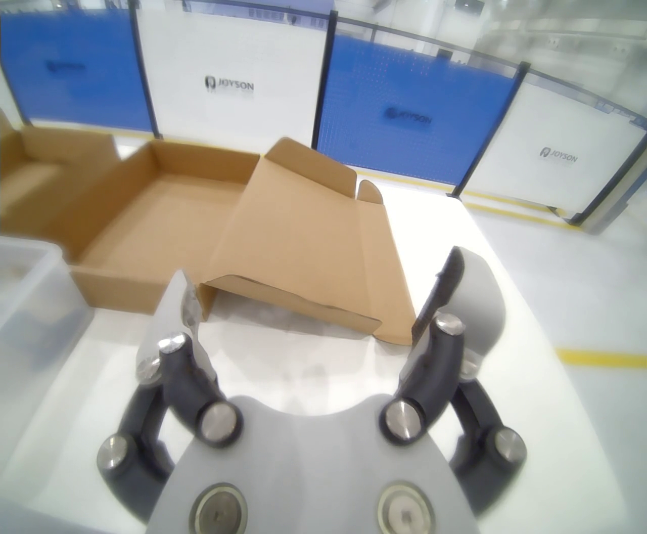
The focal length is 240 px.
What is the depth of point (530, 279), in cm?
177.8
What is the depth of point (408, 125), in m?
2.064
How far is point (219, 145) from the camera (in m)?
2.358
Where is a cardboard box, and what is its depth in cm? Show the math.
Pixel: (279, 228)
Endpoints: (68, 207), (395, 247)
Apparent size = sqrt((395 - 68)^2 + (247 - 207)^2) = 329 px
Real size ≈ 48.5 cm
Distance from the camera = focal length * real size / apparent size = 240 * 48.5 / 329 = 35.4 cm
